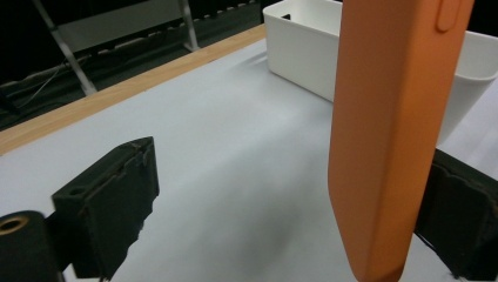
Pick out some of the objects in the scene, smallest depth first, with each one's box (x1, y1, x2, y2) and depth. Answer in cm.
- orange box: [329, 0, 473, 281], 6.0 cm
- white plastic bin: [263, 0, 498, 143], 31.9 cm

